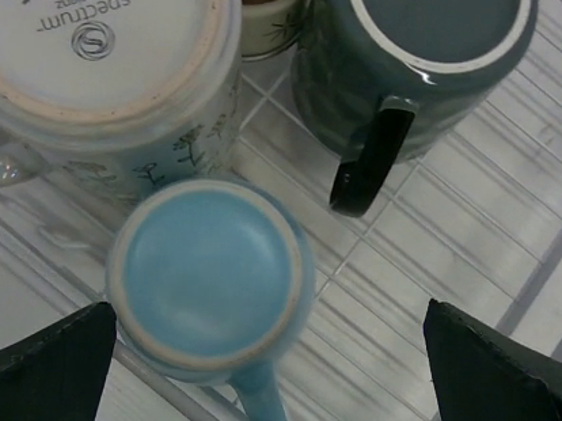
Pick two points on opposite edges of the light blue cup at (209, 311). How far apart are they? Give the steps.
Actual size ≈ 6.1 cm
Endpoints: (107, 296), (303, 325)
Size in the image = √((303 - 107)² + (325 - 296)²) = 198 px
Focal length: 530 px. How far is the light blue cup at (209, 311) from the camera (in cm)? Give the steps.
Distance = focal length · actual size / size in the image = 530 · 6.1 / 198 = 16.3 cm
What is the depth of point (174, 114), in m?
0.15
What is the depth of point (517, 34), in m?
0.19
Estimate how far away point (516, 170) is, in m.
0.33
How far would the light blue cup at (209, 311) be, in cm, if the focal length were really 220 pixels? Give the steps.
Distance = focal length · actual size / size in the image = 220 · 6.1 / 198 = 6.8 cm
